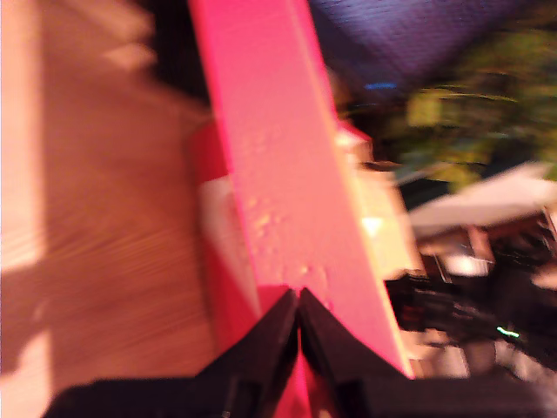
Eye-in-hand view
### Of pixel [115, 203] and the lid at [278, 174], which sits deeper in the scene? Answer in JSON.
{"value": "pixel [115, 203]"}

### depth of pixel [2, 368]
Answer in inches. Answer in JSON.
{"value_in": 9.8}

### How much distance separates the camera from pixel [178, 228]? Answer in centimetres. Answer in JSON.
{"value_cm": 38.7}

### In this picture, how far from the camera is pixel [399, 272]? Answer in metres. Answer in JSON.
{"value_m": 0.720}

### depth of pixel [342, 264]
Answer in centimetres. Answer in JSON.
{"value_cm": 13.2}

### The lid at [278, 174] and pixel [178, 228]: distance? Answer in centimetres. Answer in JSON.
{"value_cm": 26.8}

